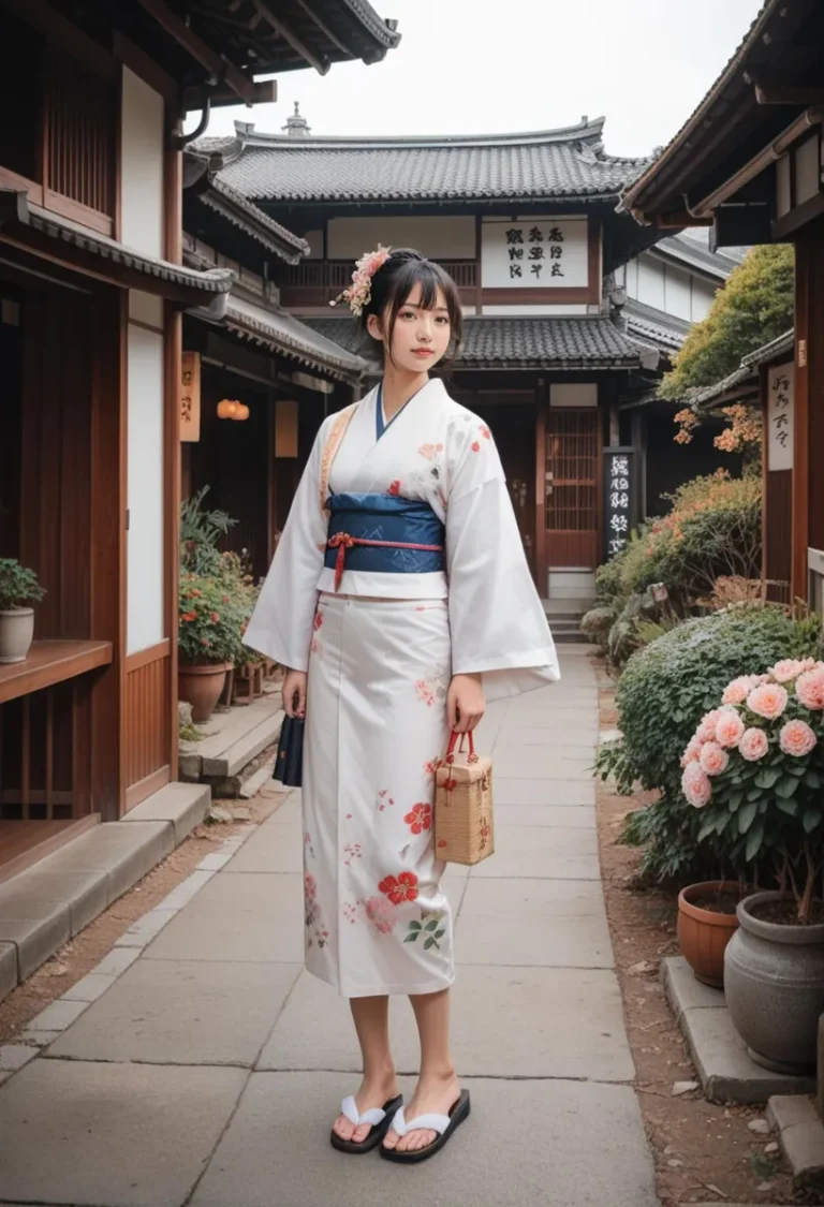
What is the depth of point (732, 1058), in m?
3.670
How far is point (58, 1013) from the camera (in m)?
4.348
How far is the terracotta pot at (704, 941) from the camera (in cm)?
428.1
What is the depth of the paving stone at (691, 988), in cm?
433.2
